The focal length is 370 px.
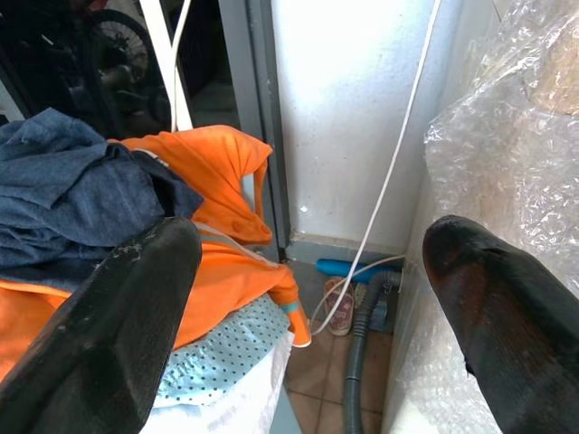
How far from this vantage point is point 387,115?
0.778 metres

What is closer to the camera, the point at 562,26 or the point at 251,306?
the point at 562,26

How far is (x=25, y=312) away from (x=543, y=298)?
25.7 cm

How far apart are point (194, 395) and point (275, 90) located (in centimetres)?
69.0

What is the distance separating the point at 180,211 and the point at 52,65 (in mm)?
1049

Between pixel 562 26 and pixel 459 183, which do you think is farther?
pixel 459 183

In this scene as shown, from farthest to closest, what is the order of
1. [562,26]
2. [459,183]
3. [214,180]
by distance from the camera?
1. [214,180]
2. [459,183]
3. [562,26]

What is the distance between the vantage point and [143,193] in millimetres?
260

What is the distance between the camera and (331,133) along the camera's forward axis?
83.8 cm

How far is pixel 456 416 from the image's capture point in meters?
0.285

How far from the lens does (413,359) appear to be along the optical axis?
340 mm

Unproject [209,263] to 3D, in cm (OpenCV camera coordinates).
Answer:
(-6.7, 3.9, 30.3)

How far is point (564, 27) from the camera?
141 millimetres

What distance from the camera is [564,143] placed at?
0.155 metres

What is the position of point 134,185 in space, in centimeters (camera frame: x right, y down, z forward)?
(-11.1, -2.1, 26.0)

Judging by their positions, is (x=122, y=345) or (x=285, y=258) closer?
(x=122, y=345)

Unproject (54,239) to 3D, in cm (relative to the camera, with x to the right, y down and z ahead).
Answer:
(-15.4, 1.5, 23.9)

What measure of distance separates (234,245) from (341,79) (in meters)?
0.523

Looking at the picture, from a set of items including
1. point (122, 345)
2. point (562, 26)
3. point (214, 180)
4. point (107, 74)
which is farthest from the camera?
point (107, 74)

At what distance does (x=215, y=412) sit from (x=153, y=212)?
13.9cm

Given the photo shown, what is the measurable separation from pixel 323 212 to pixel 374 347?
36.6 centimetres

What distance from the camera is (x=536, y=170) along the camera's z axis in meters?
0.169

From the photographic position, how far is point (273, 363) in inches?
10.49
